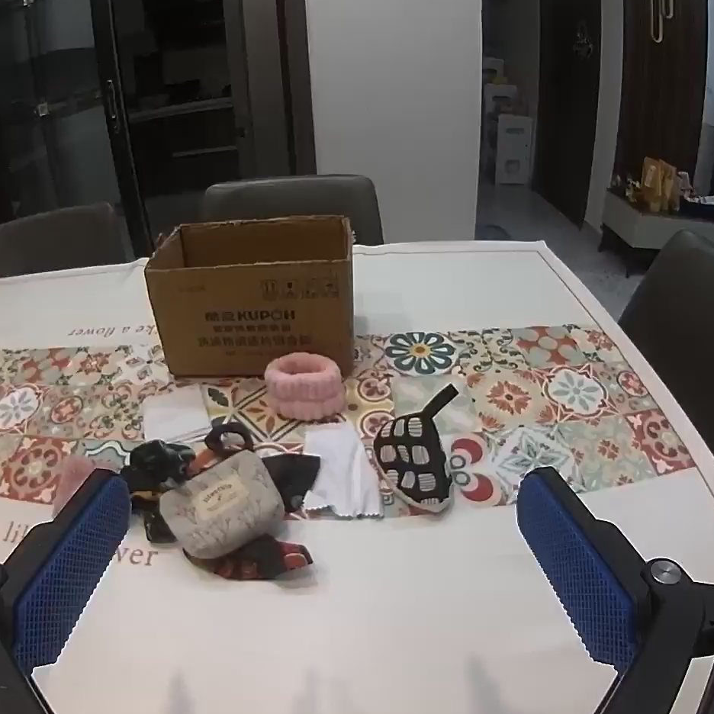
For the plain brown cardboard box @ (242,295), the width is 22.4 cm.
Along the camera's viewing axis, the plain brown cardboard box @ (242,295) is 49.5 cm out.
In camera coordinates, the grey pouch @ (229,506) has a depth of 36.5 cm.
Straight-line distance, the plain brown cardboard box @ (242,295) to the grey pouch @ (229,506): 22.4 cm.
